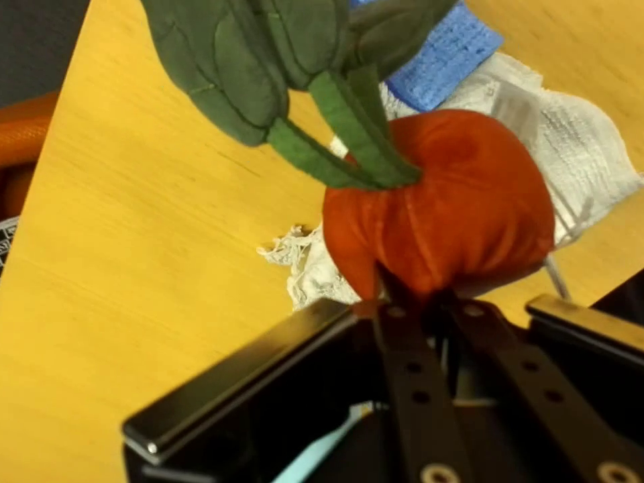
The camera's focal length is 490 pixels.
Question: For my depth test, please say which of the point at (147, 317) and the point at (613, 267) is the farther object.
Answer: The point at (147, 317).

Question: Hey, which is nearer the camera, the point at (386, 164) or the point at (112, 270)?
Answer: The point at (386, 164).

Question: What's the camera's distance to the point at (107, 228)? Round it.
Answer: 41 cm.

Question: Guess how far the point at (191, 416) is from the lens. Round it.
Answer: 9 cm.

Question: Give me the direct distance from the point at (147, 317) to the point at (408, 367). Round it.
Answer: 42 cm.

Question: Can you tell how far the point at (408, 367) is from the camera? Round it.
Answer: 10 cm.

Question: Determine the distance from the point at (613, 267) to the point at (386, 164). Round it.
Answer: 35 cm.

